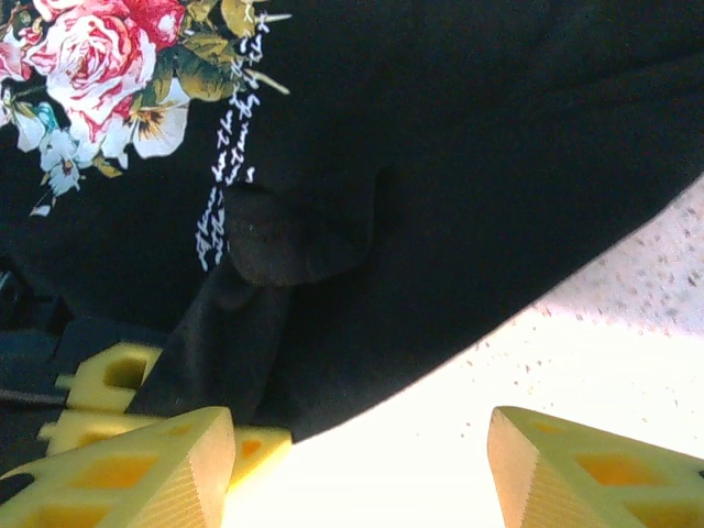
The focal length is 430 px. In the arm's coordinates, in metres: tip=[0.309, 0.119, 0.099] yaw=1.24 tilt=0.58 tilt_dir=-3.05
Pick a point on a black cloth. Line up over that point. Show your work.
Black cloth: at (458, 151)
Where the gripper would land: (412, 367)
Offset right in the image ≈ 0.021 m
Offset up in the image ≈ 0.087 m
Image right, in the arm's axes = (cos(yaw), sin(yaw)) = (cos(1.24), sin(1.24)) = (0.325, 0.946)
Image up, in the arm's axes = (-sin(yaw), cos(yaw)) = (-0.946, 0.325)
Move = offset right × image right + offset up × image up = 0.021 × (0.325, 0.946) + 0.087 × (-0.946, 0.325) = (-0.075, 0.048) m
New position = tip + move = (0.309, 0.119) + (-0.075, 0.048) = (0.234, 0.167) m
Length of the move = √((-0.075)² + 0.048²) = 0.089 m
Already lined up (within 0.02 m)? 0.089 ≥ 0.02, so no
